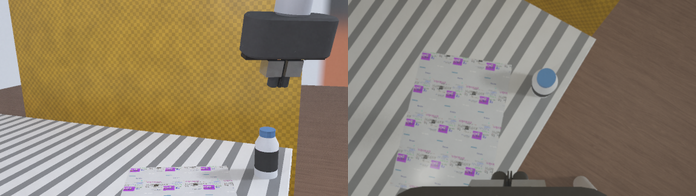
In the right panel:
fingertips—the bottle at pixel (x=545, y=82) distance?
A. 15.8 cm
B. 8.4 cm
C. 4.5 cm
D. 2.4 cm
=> A.
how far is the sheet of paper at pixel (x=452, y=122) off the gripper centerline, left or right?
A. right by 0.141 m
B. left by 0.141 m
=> B.
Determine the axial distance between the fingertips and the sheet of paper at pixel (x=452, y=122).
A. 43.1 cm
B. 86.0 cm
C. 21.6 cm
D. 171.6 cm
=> C.
